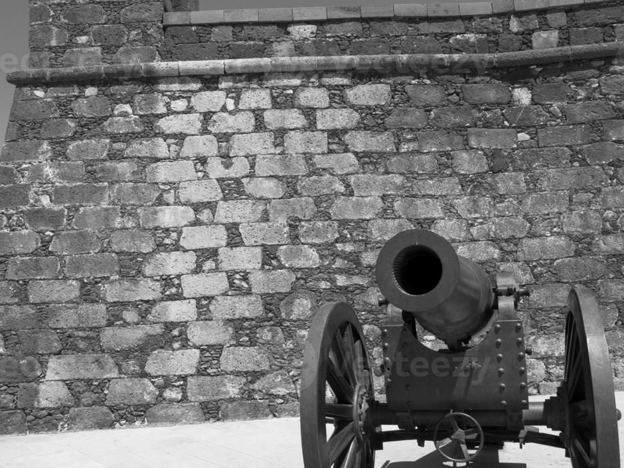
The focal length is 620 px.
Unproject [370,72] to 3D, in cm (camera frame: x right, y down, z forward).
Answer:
(58, -161, 617)

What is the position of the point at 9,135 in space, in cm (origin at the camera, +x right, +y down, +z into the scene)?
(-299, -97, 596)

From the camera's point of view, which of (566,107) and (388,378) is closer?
(388,378)

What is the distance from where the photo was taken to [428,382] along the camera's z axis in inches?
115

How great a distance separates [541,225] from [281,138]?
8.57ft

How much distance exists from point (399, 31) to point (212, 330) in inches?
139

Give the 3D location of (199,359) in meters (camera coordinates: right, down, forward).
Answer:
(-1.03, 1.15, 5.62)

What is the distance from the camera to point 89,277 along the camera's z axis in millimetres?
5679

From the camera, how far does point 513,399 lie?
2.84m

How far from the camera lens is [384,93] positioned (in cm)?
615

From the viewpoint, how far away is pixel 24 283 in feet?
18.5

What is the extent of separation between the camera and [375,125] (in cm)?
610

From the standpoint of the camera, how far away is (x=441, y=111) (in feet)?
20.2

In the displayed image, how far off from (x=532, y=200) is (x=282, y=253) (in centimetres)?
245

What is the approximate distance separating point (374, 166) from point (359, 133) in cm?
37

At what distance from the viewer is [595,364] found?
235 centimetres

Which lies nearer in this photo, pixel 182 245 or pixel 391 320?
pixel 391 320

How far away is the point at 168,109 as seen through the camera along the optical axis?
19.7 feet

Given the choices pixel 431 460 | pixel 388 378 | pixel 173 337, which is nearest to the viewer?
pixel 388 378

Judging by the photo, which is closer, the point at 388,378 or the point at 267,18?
the point at 388,378

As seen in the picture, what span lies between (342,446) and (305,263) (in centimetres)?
311

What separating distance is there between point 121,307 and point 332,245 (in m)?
2.04

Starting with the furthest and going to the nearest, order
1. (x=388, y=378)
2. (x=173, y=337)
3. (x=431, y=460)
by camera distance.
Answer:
(x=173, y=337), (x=431, y=460), (x=388, y=378)
